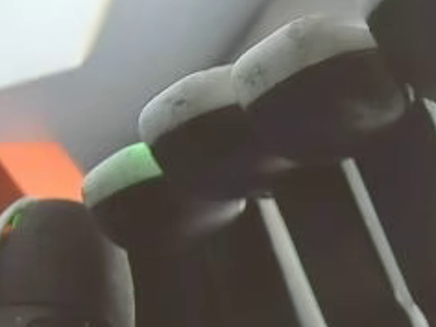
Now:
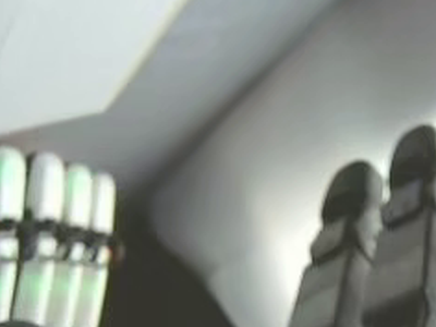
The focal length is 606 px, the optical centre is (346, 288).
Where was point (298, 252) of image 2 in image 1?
hidden
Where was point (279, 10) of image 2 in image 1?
out of view
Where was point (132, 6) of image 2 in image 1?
out of view
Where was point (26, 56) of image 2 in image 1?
out of view
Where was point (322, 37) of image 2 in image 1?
out of view
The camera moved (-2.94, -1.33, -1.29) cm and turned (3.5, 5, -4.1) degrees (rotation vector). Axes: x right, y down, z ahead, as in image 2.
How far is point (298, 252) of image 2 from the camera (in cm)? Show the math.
Same point in image 1: hidden, so can't triangulate
Estimated depth ≈ 50.2 cm
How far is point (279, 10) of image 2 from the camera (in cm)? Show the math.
Same point in image 1: out of view, so can't triangulate
Estimated depth ≈ 36.1 cm
